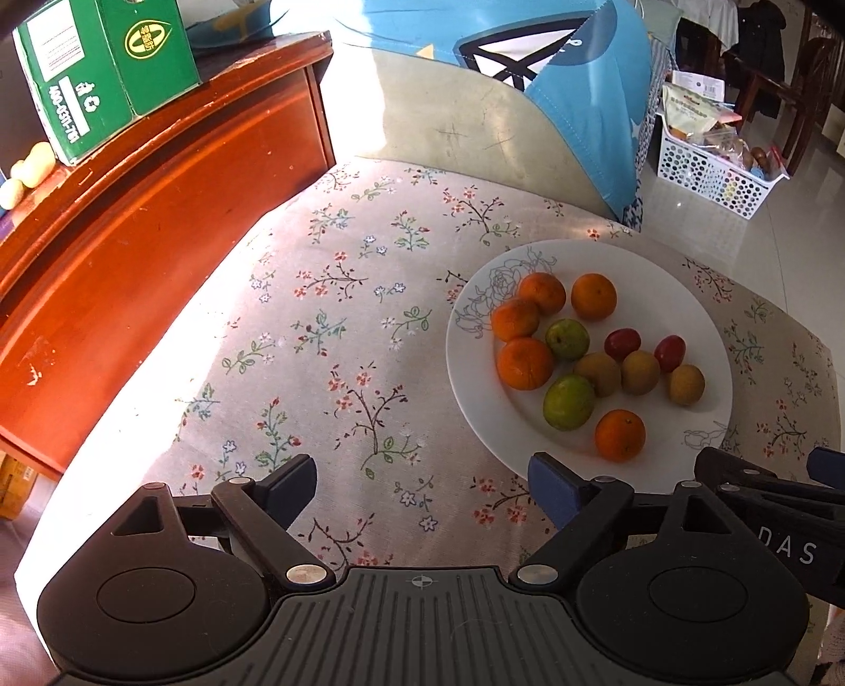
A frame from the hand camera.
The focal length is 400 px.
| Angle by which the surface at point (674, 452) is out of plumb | 73 degrees |
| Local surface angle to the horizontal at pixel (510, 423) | 14 degrees |
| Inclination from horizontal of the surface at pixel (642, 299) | 12 degrees |
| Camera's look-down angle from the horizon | 56 degrees |
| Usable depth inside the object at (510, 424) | 0.4in |
